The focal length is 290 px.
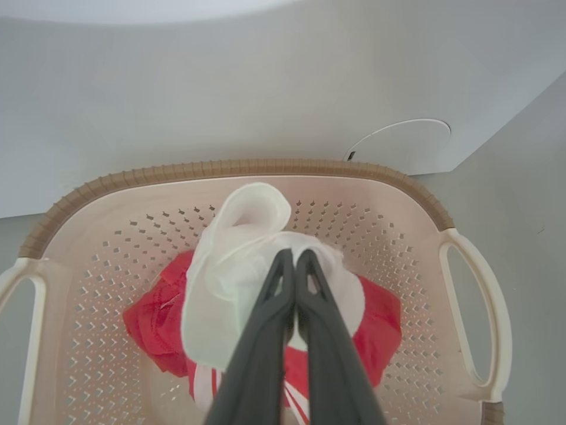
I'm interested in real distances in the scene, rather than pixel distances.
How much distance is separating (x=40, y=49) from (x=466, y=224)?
45.8 centimetres

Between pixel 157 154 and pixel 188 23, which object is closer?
pixel 188 23

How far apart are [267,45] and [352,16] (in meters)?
0.053

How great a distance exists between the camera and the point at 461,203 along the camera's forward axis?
39.4cm

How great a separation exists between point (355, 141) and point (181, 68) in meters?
0.184

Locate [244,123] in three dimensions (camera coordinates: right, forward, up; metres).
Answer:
(-0.030, 0.243, 0.073)

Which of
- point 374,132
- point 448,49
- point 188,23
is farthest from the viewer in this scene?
point 374,132

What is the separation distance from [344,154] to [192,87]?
178 millimetres

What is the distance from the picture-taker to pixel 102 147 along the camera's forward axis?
0.236 meters

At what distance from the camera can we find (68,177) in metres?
0.266

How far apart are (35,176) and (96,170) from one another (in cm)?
4.9

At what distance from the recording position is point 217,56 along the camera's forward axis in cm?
18.1

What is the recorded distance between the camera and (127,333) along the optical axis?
0.748 ft

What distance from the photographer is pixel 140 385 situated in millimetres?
232

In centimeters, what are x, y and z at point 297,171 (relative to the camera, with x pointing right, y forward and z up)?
(1.3, 23.1, 3.2)

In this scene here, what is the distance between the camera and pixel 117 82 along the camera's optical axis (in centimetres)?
18.5

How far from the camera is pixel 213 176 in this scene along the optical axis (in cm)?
23.3

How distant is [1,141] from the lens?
0.211 metres

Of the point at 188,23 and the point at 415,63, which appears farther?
the point at 415,63

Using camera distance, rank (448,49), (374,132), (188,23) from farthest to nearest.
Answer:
(374,132)
(448,49)
(188,23)

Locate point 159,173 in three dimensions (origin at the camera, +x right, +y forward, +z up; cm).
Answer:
(-9.2, 22.5, 2.9)

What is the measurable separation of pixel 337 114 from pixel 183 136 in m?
0.132

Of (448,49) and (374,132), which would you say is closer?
(448,49)
